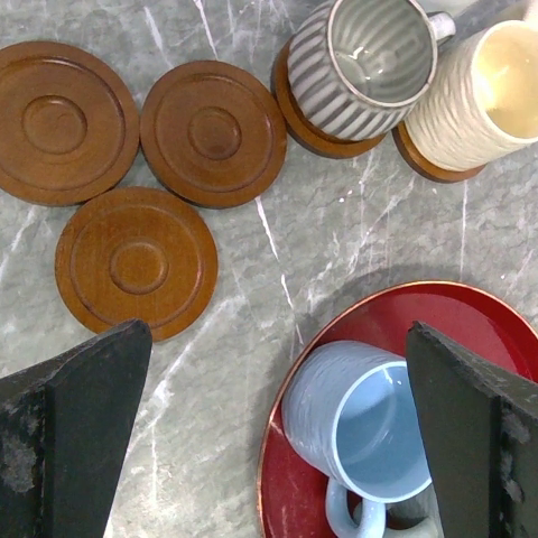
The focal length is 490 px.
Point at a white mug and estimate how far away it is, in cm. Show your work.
Location: (475, 107)
Edges: (464, 41), (511, 152)
Apparent size = sqrt((511 - 464)^2 + (152 - 41)^2) = 121 px
True size ≈ 8.7 cm
Distance from the camera = focal length * true size / apparent size = 490 * 8.7 / 121 = 35.2 cm
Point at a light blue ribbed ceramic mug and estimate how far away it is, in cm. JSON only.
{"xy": [363, 458], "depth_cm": 35.6}
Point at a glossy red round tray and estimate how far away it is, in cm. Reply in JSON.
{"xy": [465, 313], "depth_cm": 43.6}
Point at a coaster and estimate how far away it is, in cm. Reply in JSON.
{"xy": [49, 123], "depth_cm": 32.2}
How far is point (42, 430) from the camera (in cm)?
8.7
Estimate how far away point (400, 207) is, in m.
0.422
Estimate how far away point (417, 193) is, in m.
0.429
